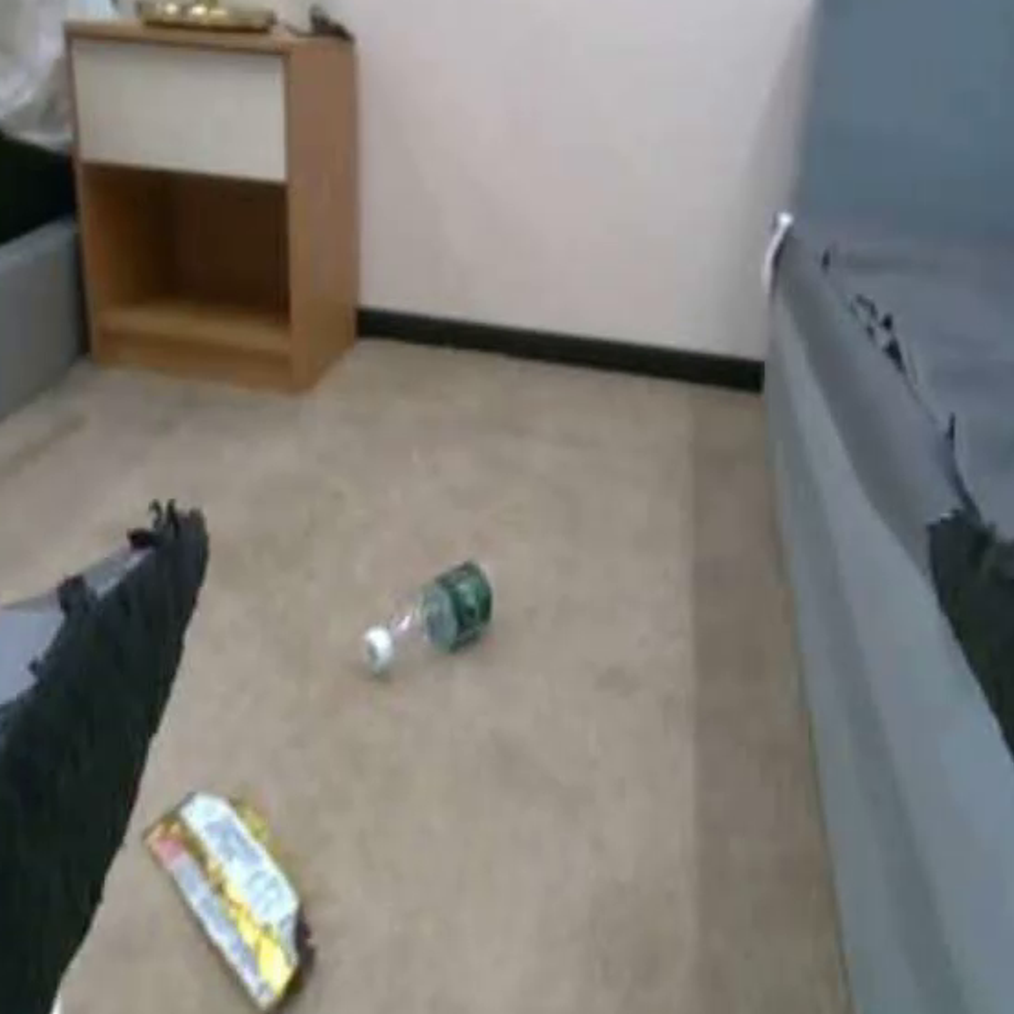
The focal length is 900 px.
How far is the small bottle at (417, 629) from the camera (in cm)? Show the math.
Physical size ≈ 15.2 cm
Edge pixels: (366, 659), (490, 588)
Size in the image = √((490 - 366)² + (659 - 588)²) = 143 px
Distance from the camera = focal length · physical size / size in the image = 900 · 15.2 / 143 = 95.7 cm
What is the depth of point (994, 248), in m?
1.204
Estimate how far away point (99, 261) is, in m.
1.584
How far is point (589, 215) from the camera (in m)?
1.708
